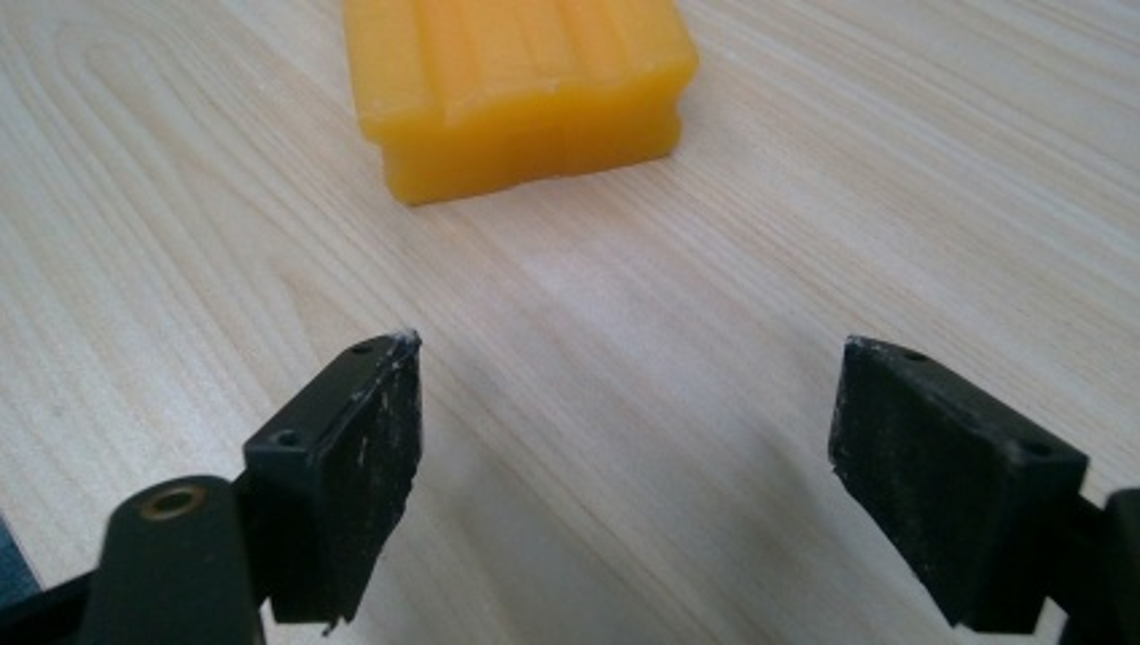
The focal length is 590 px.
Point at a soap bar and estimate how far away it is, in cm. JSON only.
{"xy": [517, 90], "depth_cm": 12.0}
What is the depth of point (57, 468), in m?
0.116
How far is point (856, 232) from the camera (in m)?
0.140
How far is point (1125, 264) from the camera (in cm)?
13.7
